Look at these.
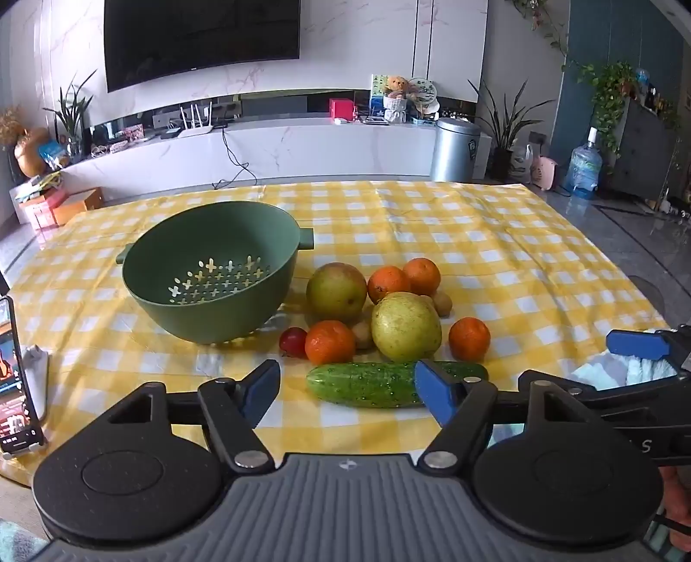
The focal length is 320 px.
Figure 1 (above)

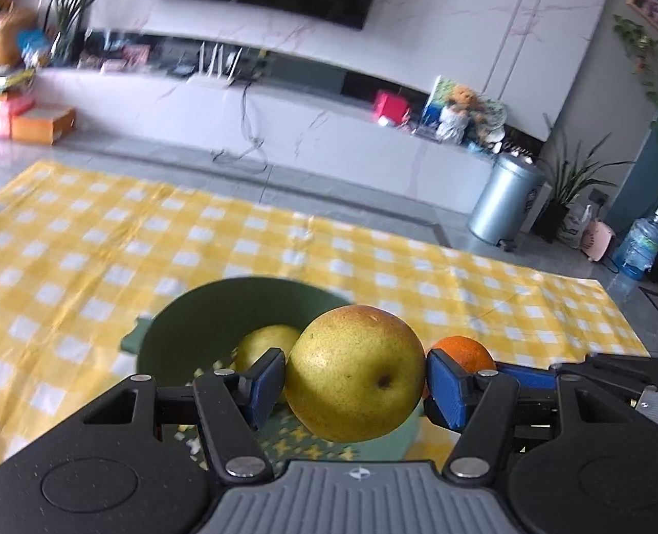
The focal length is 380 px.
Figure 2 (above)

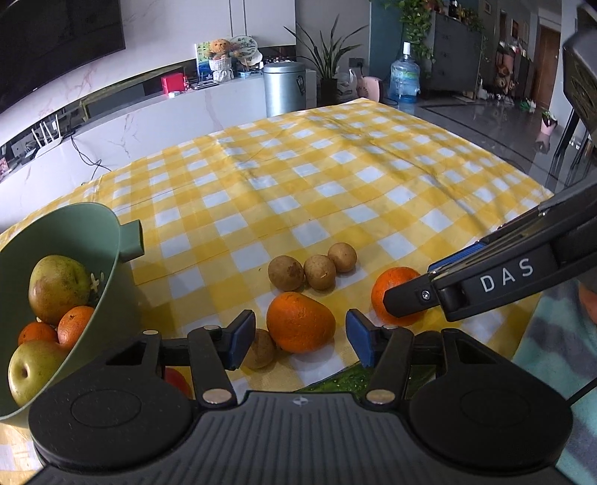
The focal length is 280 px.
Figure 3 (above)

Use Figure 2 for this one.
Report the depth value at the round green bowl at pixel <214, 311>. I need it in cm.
30.6
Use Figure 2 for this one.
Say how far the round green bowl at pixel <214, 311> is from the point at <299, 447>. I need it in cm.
13.1
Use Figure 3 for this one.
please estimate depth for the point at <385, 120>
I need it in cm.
51.8
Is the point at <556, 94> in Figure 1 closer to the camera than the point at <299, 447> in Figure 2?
Nope
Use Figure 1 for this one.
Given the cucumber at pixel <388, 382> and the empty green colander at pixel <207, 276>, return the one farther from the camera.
empty green colander
